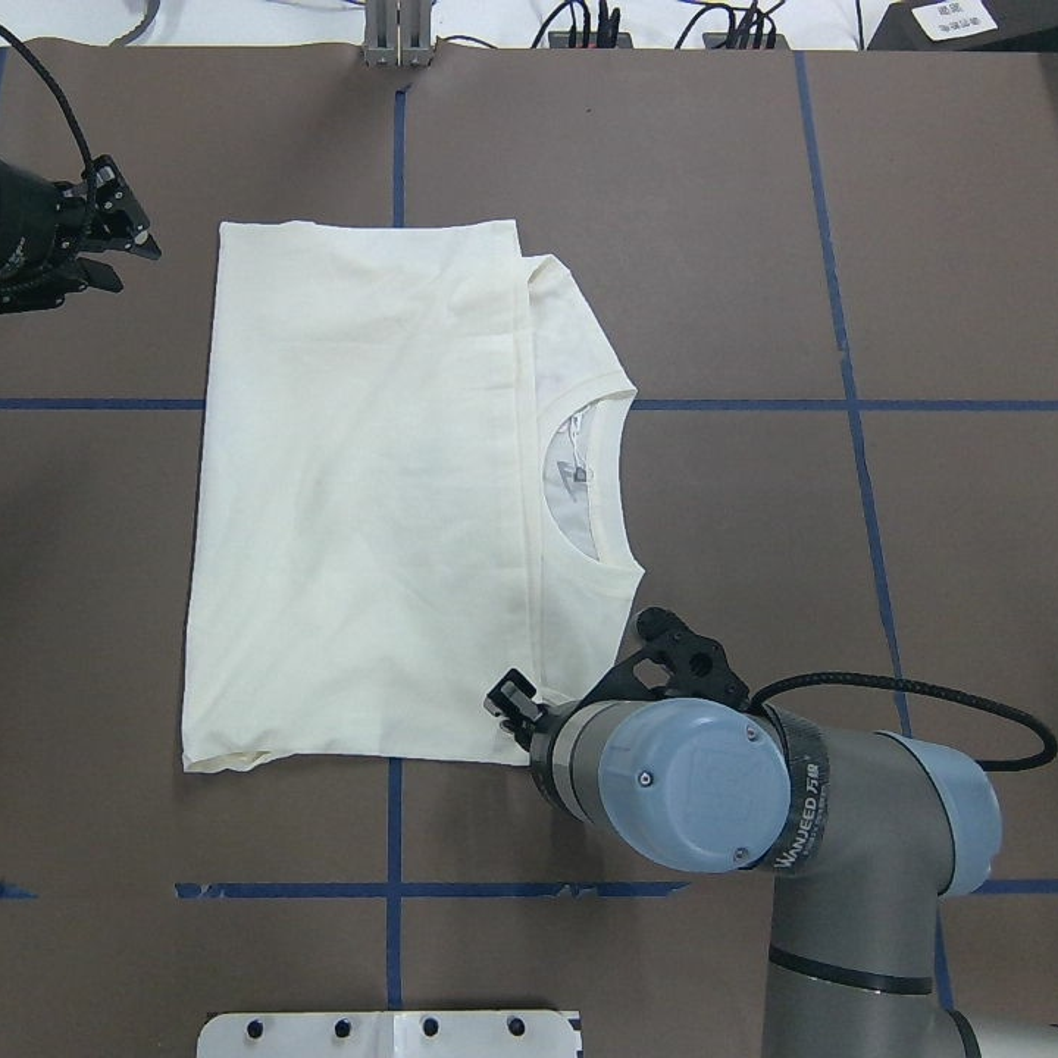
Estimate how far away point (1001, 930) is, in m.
0.755
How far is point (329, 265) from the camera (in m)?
0.932
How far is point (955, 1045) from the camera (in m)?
0.473
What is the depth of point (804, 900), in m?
0.495
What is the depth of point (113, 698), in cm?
80.6
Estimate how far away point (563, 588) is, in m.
0.834
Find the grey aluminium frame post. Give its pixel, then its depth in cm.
(397, 33), 99.4 cm
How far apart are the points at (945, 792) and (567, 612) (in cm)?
36.5
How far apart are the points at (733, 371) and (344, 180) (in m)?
0.408
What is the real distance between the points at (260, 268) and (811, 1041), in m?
0.730
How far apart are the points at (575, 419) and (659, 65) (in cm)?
41.2
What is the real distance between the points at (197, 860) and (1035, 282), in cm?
89.0
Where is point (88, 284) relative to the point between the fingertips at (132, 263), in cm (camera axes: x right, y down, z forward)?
-2.4, 2.2, -2.8
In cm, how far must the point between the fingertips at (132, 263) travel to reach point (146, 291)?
17.9
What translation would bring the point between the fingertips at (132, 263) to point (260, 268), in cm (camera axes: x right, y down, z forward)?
6.9, -3.9, 16.5
